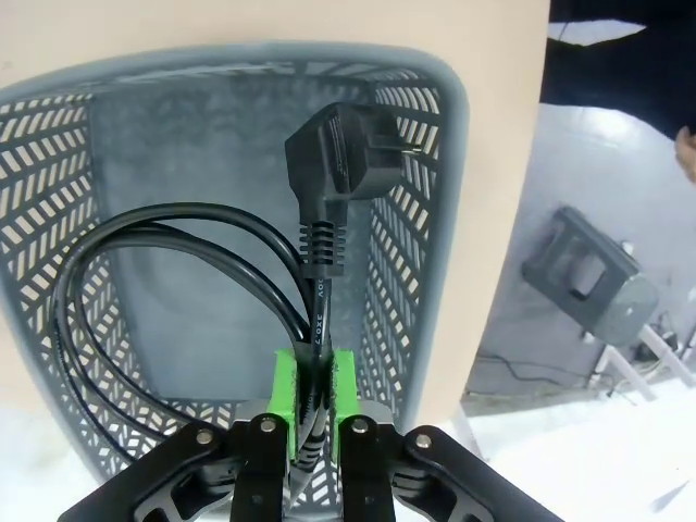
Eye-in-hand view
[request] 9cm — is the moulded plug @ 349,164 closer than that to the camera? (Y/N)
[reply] N.
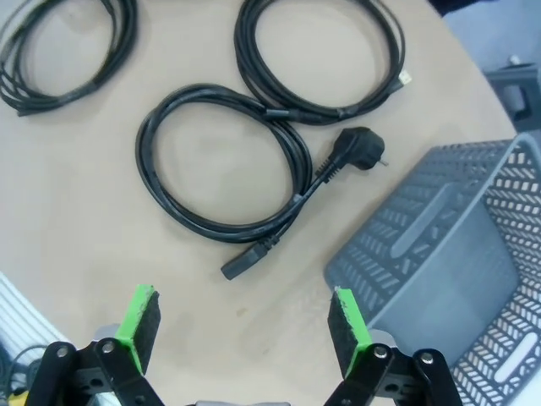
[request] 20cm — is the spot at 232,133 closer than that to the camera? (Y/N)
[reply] N.
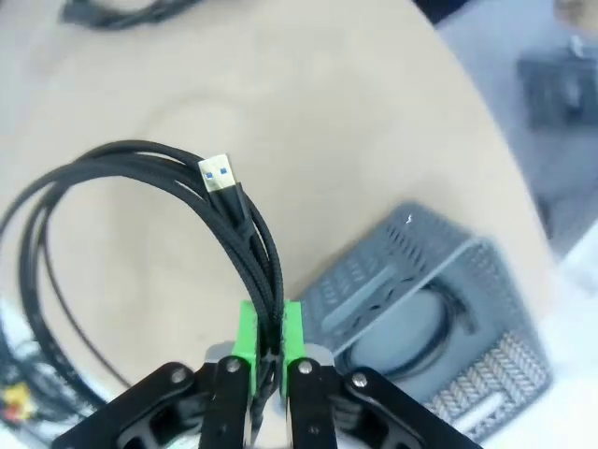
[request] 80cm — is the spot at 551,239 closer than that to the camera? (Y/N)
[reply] N.
